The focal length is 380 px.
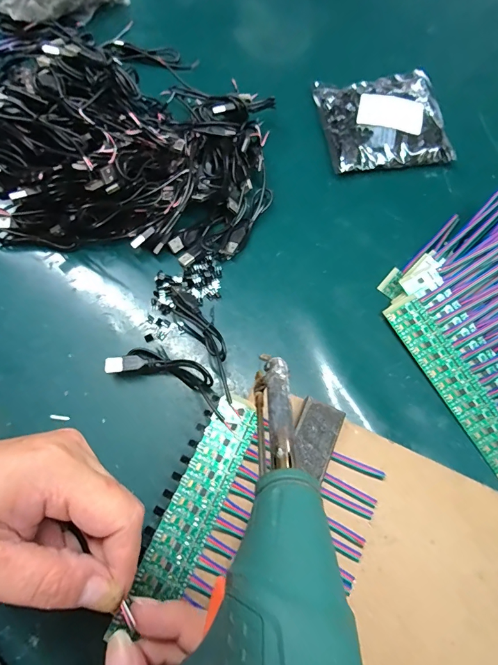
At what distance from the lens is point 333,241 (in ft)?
1.260

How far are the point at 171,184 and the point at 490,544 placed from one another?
1.307 ft

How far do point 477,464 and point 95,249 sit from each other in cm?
38.8

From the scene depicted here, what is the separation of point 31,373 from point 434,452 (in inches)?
13.40

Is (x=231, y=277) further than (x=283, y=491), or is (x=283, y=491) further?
(x=231, y=277)

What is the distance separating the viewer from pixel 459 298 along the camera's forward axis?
333 mm

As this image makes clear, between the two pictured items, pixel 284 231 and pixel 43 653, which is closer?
pixel 43 653

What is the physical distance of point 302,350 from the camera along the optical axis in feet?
1.108

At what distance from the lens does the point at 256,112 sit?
408 mm

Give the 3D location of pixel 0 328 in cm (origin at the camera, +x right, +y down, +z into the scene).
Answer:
(-21.9, -0.3, 33.2)

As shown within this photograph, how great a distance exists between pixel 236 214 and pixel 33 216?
18.8 centimetres

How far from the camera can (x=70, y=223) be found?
13.67 inches

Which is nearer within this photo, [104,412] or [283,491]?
[283,491]

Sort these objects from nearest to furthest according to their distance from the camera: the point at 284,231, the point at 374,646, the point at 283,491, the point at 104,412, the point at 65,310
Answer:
the point at 283,491, the point at 374,646, the point at 104,412, the point at 65,310, the point at 284,231

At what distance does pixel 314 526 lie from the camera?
0.445 feet

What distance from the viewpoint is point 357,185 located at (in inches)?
16.25

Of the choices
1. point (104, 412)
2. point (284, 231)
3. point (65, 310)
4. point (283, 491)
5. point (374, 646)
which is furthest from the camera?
point (284, 231)

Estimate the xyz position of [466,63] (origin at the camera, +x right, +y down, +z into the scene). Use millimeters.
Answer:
(281, -346, 486)

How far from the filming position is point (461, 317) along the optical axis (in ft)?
1.081

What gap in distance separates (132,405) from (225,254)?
0.165m

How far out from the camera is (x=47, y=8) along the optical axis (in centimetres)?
45.7

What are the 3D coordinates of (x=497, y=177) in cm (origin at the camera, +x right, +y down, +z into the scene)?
(27.7, -17.2, 42.2)

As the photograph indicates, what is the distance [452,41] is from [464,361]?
0.453 meters
